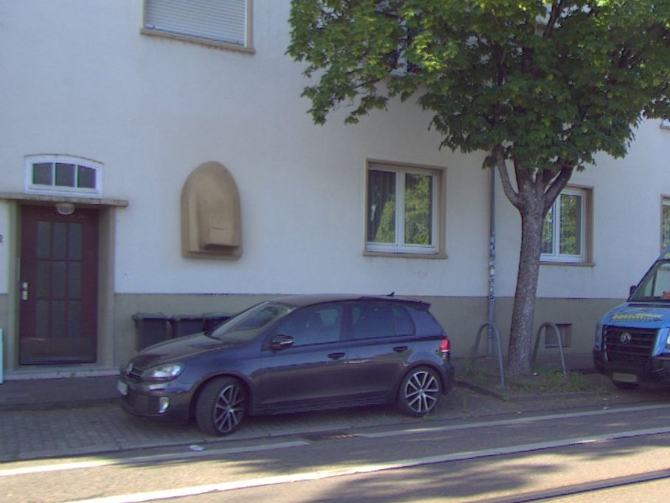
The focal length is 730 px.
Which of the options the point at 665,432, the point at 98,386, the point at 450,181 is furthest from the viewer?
the point at 450,181

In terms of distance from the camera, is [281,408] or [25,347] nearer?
[281,408]

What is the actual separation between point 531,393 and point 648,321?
197 centimetres

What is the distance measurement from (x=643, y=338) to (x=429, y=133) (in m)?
5.61

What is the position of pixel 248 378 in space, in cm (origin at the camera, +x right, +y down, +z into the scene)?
(-93, 133, 791)

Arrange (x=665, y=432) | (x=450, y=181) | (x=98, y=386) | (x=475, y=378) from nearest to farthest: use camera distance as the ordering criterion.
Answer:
1. (x=665, y=432)
2. (x=98, y=386)
3. (x=475, y=378)
4. (x=450, y=181)

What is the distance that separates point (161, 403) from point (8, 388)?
3265 millimetres

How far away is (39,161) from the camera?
11.0 metres

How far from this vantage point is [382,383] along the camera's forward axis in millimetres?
8784

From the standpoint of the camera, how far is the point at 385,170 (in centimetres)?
1364

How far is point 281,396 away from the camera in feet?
26.8

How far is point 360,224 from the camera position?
13.1m

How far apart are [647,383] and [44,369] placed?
9.46 metres

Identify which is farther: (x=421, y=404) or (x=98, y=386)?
(x=98, y=386)

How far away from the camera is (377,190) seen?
1403 centimetres

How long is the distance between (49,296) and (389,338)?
223 inches

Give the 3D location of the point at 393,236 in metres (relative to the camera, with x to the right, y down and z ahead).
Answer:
(1.13, -0.28, 13.68)

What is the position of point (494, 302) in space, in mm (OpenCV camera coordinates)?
(3225, 975, 14376)

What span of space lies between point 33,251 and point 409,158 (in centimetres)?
656

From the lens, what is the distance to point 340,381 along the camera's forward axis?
336 inches

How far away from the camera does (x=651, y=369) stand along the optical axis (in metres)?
10.0

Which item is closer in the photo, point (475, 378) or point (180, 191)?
point (475, 378)

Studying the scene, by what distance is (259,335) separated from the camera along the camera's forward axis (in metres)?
8.22
